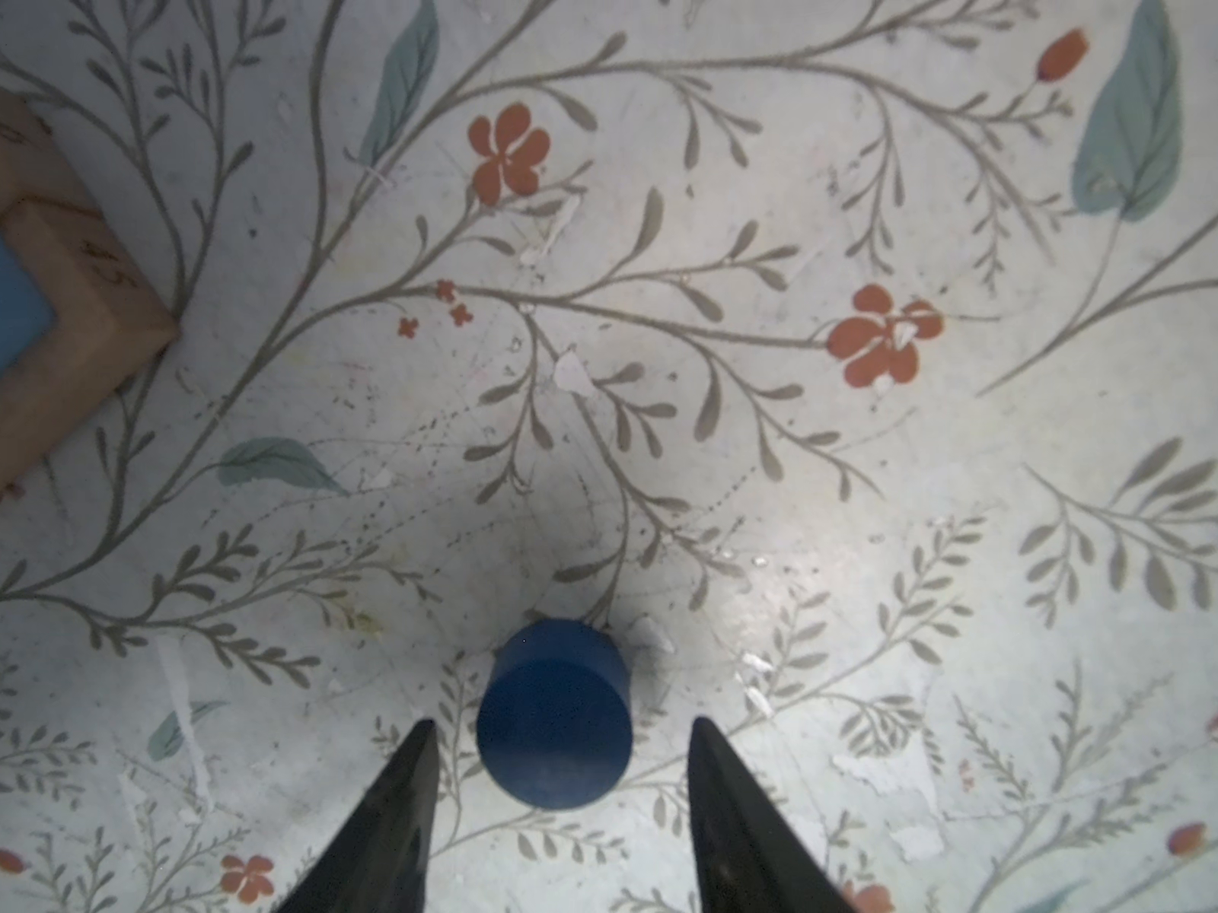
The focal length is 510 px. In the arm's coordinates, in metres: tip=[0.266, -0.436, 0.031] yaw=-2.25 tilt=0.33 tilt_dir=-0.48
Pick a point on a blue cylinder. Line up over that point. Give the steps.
Blue cylinder: at (555, 712)
Spot straight below the gripper: (557, 748)
Gap right in the picture ≈ -0.001 m
Gap up in the picture ≈ 0.007 m
Picture right, in the arm's axes = (cos(yaw), sin(yaw)) = (cos(-2.25), sin(-2.25)) = (-0.628, -0.778)
Picture up, in the arm's axes = (-sin(yaw), cos(yaw)) = (0.778, -0.628)
Move = gap right · picture right + gap up · picture up = -0.001 · (-0.628, -0.778) + 0.007 · (0.778, -0.628) = (0.006, -0.004) m
Target = tip + move = (0.266, -0.436) + (0.006, -0.004) = (0.272, -0.440) m
Distance to move = √(0.006² + (-0.004)²) = 0.007 m
Already lined up (within 0.02 m)? 0.007 < 0.02, so yes
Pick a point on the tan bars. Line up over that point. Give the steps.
Tan bars: at (66, 332)
Spot straight below the gripper: (557, 748)
Gap right in the picture ≈ -0.086 m
Gap up in the picture ≈ 0.070 m
Picture right, in the arm's axes = (cos(yaw), sin(yaw)) = (cos(-2.25), sin(-2.25)) = (-0.628, -0.778)
Picture up, in the arm's axes = (-sin(yaw), cos(yaw)) = (0.778, -0.628)
Move = gap right · picture right + gap up · picture up = -0.086 · (-0.628, -0.778) + 0.070 · (0.778, -0.628) = (0.108, 0.023) m
Target = tip + move = (0.266, -0.436) + (0.108, 0.023) = (0.374, -0.413) m
Distance to move = √(0.108² + 0.023²) = 0.110 m
Already lined up (within 0.02 m)? 0.110 ≥ 0.02, so no
